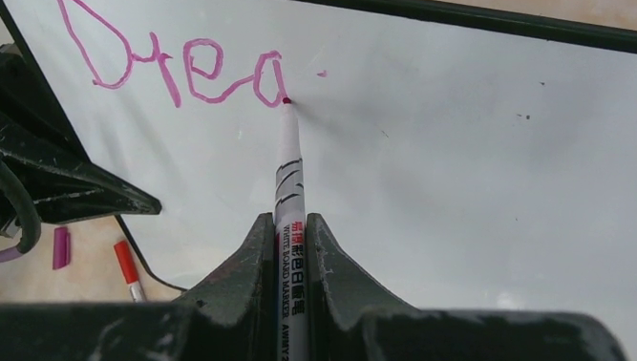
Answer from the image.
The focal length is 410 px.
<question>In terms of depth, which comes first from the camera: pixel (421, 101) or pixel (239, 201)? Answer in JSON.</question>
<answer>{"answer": "pixel (421, 101)"}</answer>
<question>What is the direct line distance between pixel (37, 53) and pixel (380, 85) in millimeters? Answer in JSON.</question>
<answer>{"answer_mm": 159}</answer>
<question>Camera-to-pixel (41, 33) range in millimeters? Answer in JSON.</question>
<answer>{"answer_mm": 174}</answer>
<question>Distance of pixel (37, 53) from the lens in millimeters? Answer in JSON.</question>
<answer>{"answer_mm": 185}</answer>
